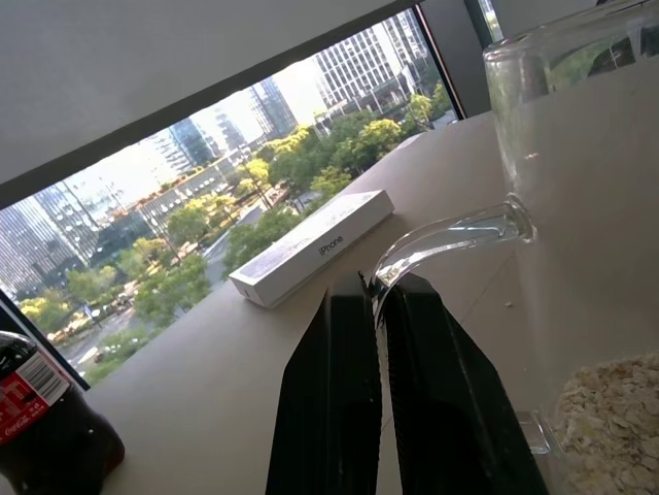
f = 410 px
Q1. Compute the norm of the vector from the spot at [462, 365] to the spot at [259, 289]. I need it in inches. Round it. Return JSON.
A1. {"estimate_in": 13}

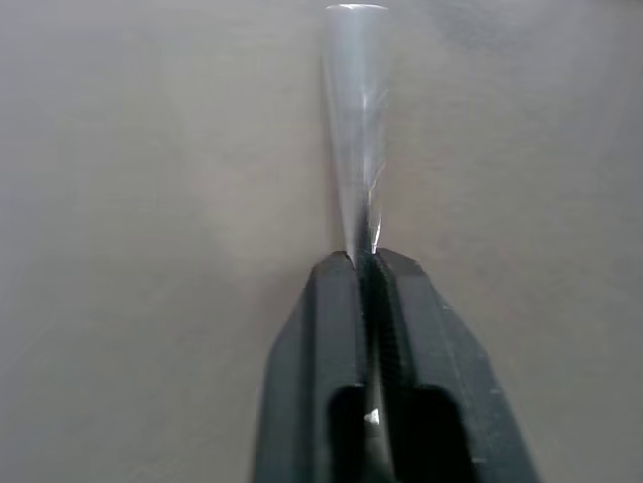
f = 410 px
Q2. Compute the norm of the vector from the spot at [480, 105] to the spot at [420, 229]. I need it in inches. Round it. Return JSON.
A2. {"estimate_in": 2}

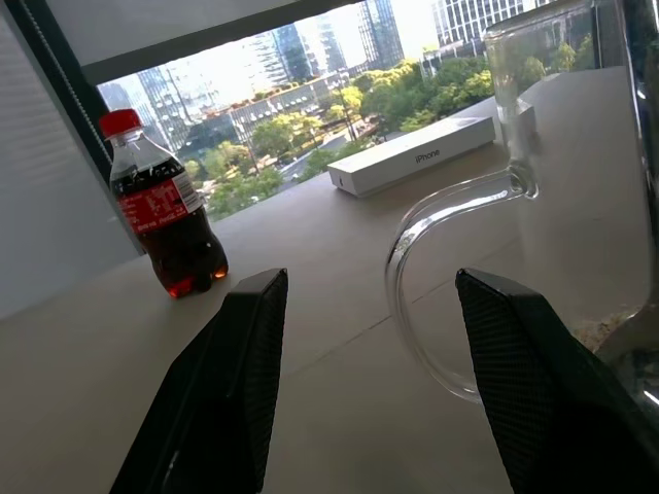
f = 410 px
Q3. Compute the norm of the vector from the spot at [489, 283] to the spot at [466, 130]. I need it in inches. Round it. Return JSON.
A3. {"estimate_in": 18}

